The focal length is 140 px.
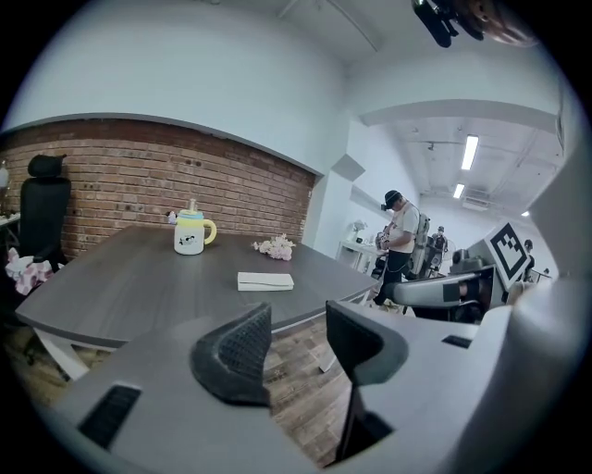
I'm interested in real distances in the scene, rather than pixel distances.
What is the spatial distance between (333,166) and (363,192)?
805 mm

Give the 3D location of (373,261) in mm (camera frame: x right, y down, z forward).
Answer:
(921, 318, 1542)

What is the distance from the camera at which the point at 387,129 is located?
1949 mm

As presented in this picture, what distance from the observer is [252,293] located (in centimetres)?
35.3

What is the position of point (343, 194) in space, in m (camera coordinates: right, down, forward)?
(0.510, -0.438, 1.441)

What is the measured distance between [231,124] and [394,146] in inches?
119.01

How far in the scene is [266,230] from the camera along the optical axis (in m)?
1.230

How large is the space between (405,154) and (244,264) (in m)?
4.081

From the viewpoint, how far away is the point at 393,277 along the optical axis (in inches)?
55.70

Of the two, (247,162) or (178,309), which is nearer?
(178,309)

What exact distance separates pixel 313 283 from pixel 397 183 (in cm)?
323.4

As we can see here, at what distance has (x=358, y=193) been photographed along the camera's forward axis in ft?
6.124

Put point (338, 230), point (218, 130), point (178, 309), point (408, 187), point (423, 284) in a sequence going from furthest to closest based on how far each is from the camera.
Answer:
point (408, 187) → point (338, 230) → point (218, 130) → point (178, 309) → point (423, 284)

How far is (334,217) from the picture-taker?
1436 millimetres

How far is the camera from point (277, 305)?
0.330 metres

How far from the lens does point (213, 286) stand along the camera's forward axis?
1.089 feet

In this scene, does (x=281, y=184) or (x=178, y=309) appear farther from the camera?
(x=281, y=184)
